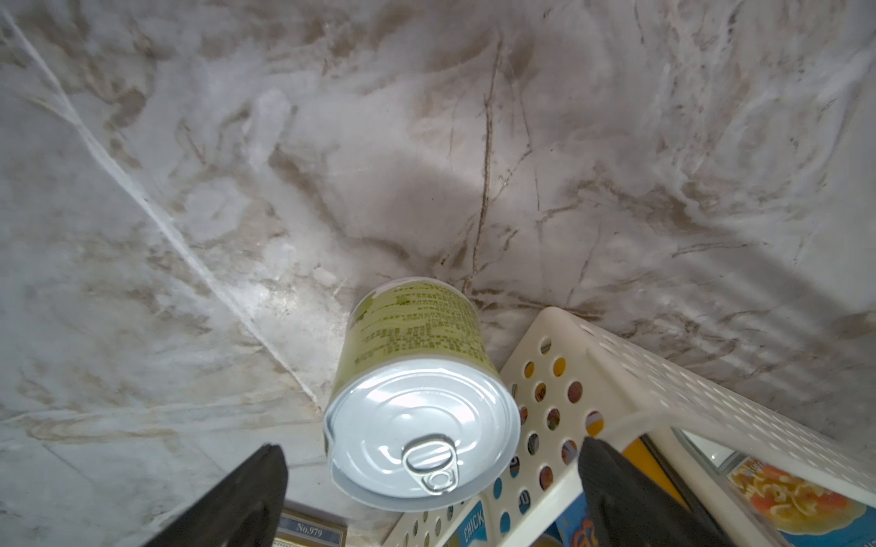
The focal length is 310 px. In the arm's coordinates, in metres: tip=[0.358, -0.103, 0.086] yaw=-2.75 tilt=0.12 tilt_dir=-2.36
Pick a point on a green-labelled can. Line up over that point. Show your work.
Green-labelled can: at (421, 424)
Where the gripper would land: (428, 417)
Offset right in the image ≈ -0.002 m
Offset up in the image ≈ -0.002 m
Image right, in the arm's axes = (cos(yaw), sin(yaw)) = (cos(-2.75), sin(-2.75)) = (-0.924, -0.382)
Image up, in the arm's axes = (-sin(yaw), cos(yaw)) = (0.382, -0.924)
Move = offset right * image right + offset up * image up = -0.002 * (-0.924, -0.382) + (-0.002) * (0.382, -0.924) = (0.001, 0.003) m
Goal = tip + move = (0.358, -0.103) + (0.001, 0.003) = (0.359, -0.100) m
Distance to move = sqrt(0.001^2 + 0.003^2) = 0.003 m
Lined up before moving (within 0.02 m)? 0.003 < 0.02, so yes
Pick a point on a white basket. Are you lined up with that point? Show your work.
White basket: at (646, 395)
Where the gripper would land: (428, 417)
Offset right in the image ≈ 0.070 m
Offset up in the image ≈ 0.014 m
Image right, in the arm's axes = (cos(yaw), sin(yaw)) = (cos(-2.75), sin(-2.75)) = (-0.924, -0.382)
Image up, in the arm's axes = (-sin(yaw), cos(yaw)) = (0.382, -0.924)
Move = offset right * image right + offset up * image up = 0.070 * (-0.924, -0.382) + 0.014 * (0.382, -0.924) = (-0.059, -0.040) m
Goal = tip + move = (0.358, -0.103) + (-0.059, -0.040) = (0.299, -0.143) m
Distance to move = sqrt((-0.059)^2 + (-0.040)^2) = 0.071 m
Lined up (within 0.02 m)? 0.071 >= 0.02, so no
